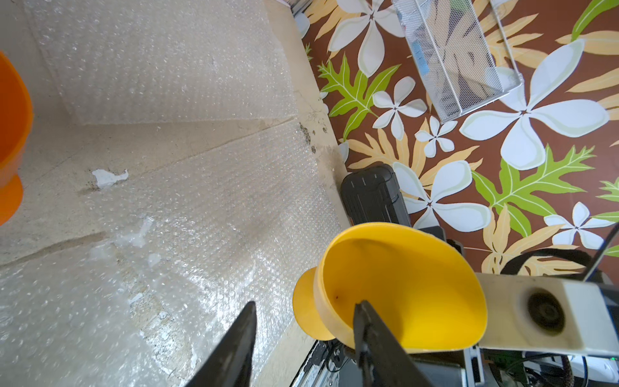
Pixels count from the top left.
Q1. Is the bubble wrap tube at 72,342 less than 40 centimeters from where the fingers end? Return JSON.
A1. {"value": true}

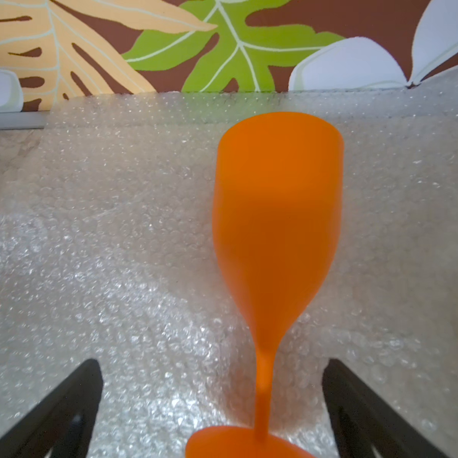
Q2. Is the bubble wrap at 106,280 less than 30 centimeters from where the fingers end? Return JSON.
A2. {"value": true}

